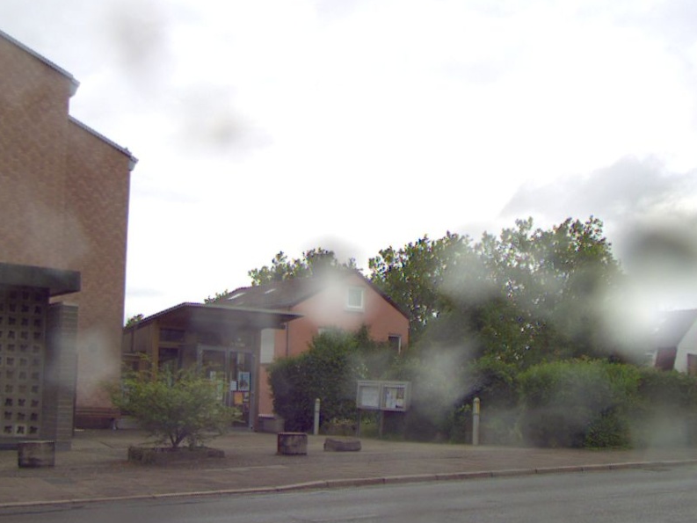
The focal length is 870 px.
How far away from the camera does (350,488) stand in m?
12.3

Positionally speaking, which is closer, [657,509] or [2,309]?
[657,509]

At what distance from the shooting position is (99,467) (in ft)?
44.0

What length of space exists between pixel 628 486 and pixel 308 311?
39912 millimetres

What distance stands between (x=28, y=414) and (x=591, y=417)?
13608mm

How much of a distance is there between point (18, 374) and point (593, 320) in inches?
1355

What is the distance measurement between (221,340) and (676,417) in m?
13.9

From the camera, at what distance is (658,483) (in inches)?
506

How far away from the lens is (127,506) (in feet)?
32.1

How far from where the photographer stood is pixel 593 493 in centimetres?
1132

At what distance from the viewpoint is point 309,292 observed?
5189 cm

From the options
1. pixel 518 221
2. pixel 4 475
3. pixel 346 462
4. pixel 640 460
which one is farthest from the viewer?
pixel 518 221

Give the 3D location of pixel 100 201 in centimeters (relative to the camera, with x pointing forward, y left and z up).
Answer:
(2767, 800, 184)

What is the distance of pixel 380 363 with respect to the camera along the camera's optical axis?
3092 centimetres

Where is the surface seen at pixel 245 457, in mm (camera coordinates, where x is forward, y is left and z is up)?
(15420, 1873, -3429)

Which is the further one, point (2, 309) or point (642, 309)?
point (642, 309)

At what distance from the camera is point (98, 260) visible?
27423 millimetres

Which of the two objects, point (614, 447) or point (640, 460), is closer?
point (640, 460)

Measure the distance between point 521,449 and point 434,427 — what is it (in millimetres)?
6135

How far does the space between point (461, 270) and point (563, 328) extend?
20.8ft

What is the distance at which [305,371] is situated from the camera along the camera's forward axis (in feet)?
96.4

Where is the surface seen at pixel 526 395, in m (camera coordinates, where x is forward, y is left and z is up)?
(22.37, -4.52, -3.30)

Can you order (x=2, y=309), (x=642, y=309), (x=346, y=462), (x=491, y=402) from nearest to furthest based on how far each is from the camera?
(x=346, y=462), (x=2, y=309), (x=491, y=402), (x=642, y=309)
